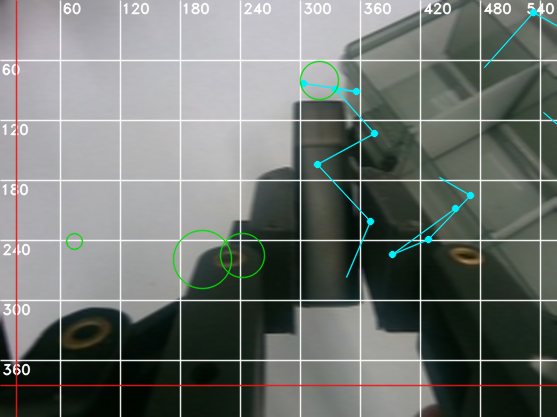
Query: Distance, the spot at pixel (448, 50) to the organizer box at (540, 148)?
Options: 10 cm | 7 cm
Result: 7 cm
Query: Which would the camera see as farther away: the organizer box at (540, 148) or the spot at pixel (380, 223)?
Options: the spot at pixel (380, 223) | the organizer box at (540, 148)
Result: the organizer box at (540, 148)
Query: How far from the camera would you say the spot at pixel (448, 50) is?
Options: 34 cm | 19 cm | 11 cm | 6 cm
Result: 19 cm
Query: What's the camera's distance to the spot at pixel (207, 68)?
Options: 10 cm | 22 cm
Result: 22 cm
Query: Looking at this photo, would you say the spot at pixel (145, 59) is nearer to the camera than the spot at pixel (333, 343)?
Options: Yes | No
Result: No
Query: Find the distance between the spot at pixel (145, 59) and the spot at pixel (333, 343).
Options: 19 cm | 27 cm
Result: 19 cm
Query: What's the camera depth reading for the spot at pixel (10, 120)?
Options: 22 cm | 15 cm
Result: 22 cm
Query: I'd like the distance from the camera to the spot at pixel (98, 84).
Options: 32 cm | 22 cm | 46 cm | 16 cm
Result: 22 cm
